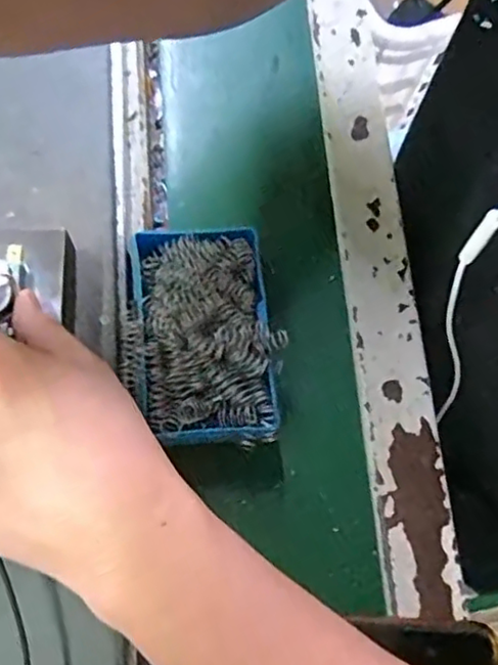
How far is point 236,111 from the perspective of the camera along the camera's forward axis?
42.6cm

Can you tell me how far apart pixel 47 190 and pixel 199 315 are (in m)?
0.12

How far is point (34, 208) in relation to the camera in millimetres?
349

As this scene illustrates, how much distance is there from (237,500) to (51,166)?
8.28 inches

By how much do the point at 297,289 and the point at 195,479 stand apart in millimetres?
127

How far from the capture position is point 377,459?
1.160 ft

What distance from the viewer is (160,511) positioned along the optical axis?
22.4 centimetres

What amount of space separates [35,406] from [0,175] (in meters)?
0.18

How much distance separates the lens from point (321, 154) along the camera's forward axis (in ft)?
1.38

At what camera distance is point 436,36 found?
601 millimetres

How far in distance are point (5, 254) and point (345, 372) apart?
192mm

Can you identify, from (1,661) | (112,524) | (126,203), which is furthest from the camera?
(126,203)

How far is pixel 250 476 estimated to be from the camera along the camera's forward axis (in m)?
0.35

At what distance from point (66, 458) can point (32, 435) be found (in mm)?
15

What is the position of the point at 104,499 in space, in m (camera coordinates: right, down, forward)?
(-0.049, 0.057, 0.218)

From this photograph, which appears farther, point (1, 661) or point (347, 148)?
point (347, 148)

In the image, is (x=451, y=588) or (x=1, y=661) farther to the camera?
(x=451, y=588)

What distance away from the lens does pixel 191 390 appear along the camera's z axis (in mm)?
325

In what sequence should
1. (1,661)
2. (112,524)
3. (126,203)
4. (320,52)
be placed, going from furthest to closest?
(320,52), (126,203), (1,661), (112,524)

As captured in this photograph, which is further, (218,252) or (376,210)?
(376,210)

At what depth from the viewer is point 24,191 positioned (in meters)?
0.35

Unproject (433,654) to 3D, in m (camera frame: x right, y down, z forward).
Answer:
(0.089, 0.156, 0.322)

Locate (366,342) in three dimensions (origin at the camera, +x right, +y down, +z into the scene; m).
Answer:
(0.066, 0.005, 0.373)
